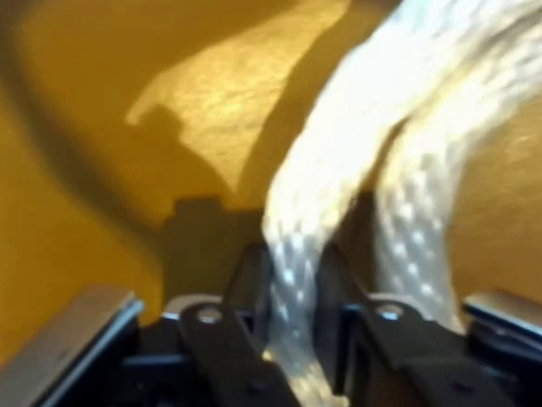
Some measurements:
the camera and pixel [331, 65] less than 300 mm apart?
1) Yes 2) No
1
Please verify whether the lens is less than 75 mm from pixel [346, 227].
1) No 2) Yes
1
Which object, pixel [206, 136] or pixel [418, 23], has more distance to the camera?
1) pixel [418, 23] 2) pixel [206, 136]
2
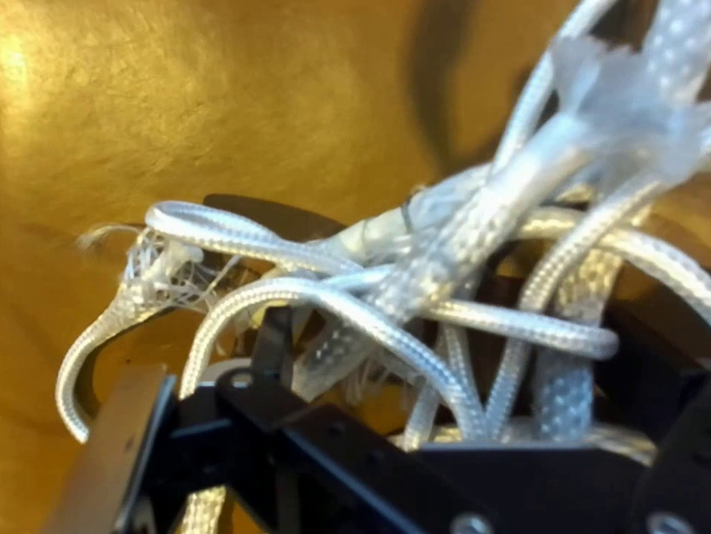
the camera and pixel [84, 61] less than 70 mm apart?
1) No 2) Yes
1
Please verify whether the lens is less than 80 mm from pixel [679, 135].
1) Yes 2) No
2
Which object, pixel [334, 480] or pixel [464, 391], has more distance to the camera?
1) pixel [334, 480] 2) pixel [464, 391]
2
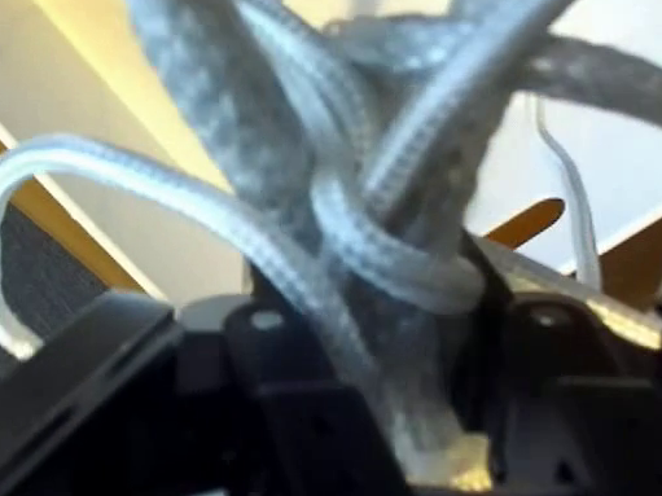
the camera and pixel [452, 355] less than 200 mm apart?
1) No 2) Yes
2
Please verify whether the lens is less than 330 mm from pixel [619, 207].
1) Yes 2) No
2
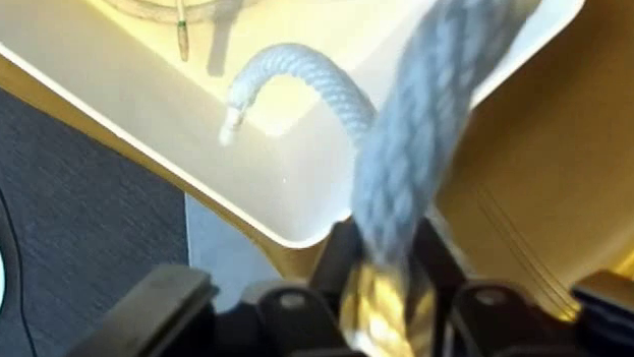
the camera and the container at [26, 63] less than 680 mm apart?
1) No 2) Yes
2
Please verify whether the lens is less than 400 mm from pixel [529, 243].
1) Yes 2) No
2
